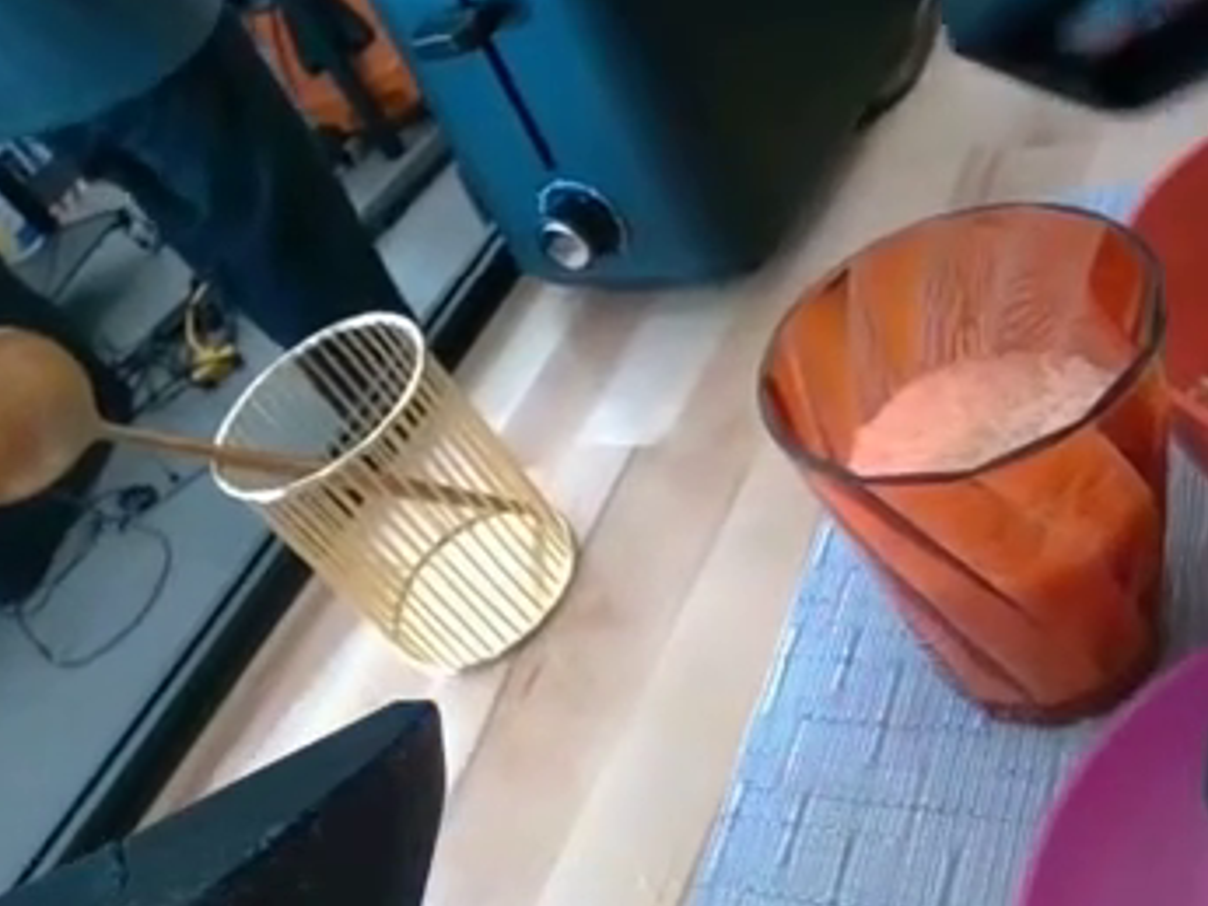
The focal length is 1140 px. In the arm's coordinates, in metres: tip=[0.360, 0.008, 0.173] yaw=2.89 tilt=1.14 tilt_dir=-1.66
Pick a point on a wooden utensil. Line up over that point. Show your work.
Wooden utensil: pixel (40, 421)
Where the gripper would land: below the picture
Gap right in the picture ~ -0.226 m
Gap up in the picture ~ 0.180 m
Picture right, in the arm's axes = (cos(yaw), sin(yaw)) = (cos(2.89), sin(2.89)) = (-0.969, 0.249)
Picture up, in the arm's axes = (-sin(yaw), cos(yaw)) = (-0.249, -0.969)
Move = gap right * picture right + gap up * picture up = -0.226 * (-0.969, 0.249) + 0.180 * (-0.249, -0.969) = (0.174, -0.231) m
New position = tip + move = (0.360, 0.008) + (0.174, -0.231) = (0.534, -0.223) m
Length of the move = sqrt(0.174**2 + (-0.231)**2) = 0.289 m
Lined up before the move (within 0.02 m)? 0.289 >= 0.02, so no
